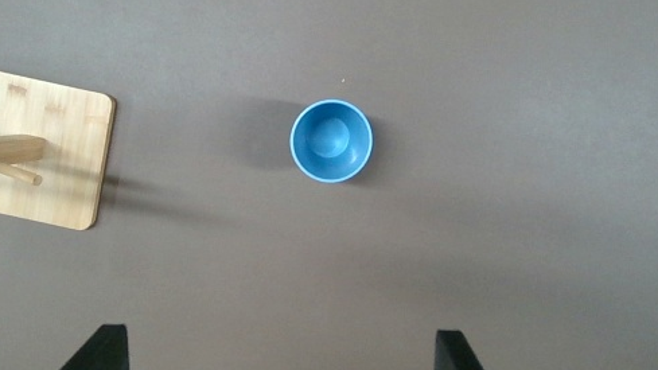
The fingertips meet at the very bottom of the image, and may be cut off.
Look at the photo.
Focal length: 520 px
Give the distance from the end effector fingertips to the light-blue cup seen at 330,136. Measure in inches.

17.5 in

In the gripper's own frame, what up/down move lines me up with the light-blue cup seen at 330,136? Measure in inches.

up by 2.1 in

